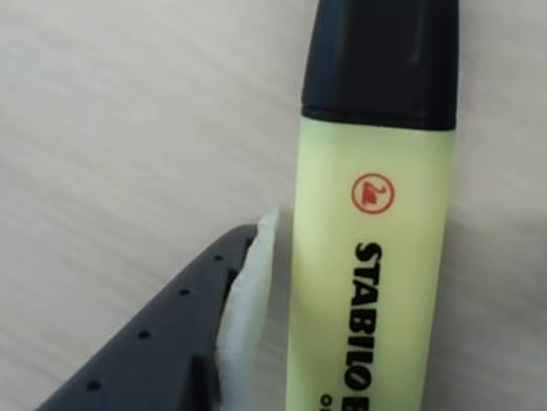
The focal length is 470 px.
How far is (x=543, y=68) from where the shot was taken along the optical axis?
0.113 metres

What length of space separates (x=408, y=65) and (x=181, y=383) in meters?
0.077

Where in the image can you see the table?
(62, 88)

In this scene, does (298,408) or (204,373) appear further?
(298,408)

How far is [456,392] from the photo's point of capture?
0.130m

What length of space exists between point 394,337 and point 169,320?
0.053 meters

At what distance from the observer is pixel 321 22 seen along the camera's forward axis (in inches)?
4.07

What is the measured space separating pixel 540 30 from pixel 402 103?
4.3 cm

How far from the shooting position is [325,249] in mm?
107

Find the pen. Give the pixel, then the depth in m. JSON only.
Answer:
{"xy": [373, 248], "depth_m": 0.106}

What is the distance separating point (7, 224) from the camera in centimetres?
13.3

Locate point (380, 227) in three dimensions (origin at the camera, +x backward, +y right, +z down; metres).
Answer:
(-0.105, 0.024, 0.005)

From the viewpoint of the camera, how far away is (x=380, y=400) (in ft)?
0.369

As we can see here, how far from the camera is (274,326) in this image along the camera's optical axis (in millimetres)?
128

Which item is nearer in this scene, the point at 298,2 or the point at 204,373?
the point at 204,373

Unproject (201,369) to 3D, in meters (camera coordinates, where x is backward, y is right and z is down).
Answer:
(-0.082, -0.013, 0.029)

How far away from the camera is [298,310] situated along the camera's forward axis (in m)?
0.112

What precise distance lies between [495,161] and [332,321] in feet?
0.188
